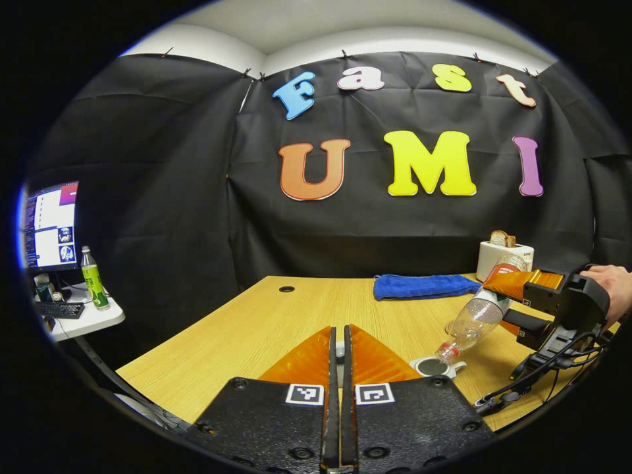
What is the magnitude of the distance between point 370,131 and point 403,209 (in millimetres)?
378

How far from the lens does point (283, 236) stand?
2.707 feet

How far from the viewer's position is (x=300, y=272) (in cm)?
83.3

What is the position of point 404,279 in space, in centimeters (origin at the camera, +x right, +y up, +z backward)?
(28.9, -15.9, -63.4)

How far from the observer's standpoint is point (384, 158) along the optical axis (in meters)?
0.703

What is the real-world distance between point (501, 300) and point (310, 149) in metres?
0.849

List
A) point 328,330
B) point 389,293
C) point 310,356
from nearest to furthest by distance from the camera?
point 310,356
point 328,330
point 389,293

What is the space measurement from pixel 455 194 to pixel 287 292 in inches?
27.16

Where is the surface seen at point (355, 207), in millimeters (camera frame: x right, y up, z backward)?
(139, 120, -736)

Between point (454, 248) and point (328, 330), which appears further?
point (454, 248)

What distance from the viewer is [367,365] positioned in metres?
0.088

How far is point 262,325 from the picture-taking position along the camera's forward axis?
41.7 centimetres

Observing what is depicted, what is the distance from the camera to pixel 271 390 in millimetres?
63

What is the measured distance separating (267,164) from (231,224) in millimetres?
335

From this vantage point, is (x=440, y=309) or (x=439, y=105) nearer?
(x=440, y=309)

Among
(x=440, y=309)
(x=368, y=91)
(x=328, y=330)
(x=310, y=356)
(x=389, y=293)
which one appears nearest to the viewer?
(x=310, y=356)

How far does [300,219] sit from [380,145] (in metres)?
0.447

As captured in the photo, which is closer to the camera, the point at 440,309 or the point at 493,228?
the point at 440,309

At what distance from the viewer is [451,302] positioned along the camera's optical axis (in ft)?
1.525

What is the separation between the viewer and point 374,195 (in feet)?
2.349

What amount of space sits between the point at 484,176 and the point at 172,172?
1182mm

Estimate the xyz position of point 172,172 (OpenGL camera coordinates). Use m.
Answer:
(-0.559, 0.278, -0.636)

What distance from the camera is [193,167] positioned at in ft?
2.332
